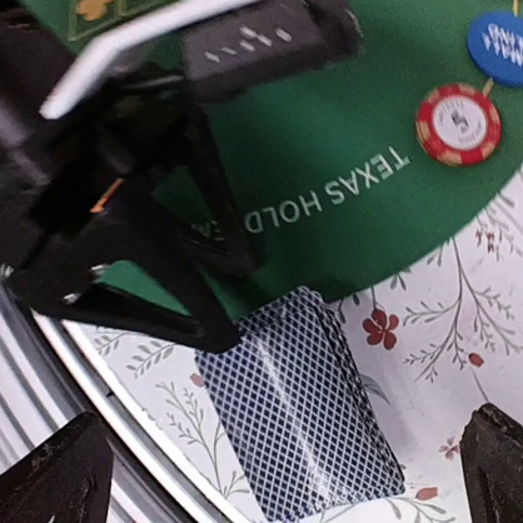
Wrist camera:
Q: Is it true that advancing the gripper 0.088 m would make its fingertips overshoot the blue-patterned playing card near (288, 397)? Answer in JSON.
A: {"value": true}
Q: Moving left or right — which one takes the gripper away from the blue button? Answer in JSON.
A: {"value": "left"}
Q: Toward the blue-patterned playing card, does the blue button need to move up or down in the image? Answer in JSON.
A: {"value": "down"}
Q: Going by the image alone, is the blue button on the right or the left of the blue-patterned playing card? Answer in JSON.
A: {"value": "right"}
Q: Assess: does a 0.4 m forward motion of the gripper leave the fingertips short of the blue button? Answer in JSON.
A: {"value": false}
